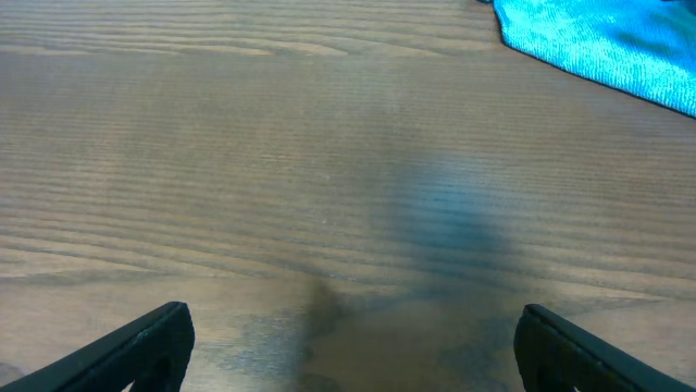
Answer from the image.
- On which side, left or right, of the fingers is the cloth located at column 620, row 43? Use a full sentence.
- To line up with the cloth, the gripper must shift right.
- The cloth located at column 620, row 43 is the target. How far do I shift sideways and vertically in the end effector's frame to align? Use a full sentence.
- The alignment correction needed for the cloth located at column 620, row 43 in the end effector's frame is 20.1 centimetres to the right and 6.0 centimetres up.
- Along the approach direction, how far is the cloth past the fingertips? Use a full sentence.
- Along where the gripper points, the separation between its tips and the cloth is 21.4 centimetres.
